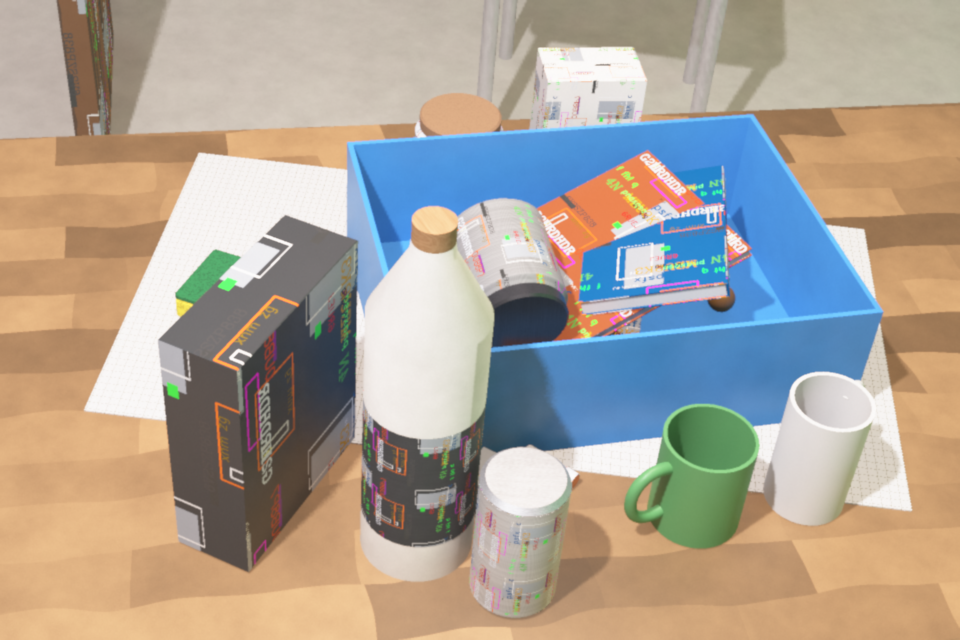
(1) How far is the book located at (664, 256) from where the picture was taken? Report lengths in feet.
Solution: 4.1
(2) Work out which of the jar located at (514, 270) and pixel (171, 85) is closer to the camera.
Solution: jar located at (514, 270)
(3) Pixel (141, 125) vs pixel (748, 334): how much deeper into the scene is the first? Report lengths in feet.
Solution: 5.0
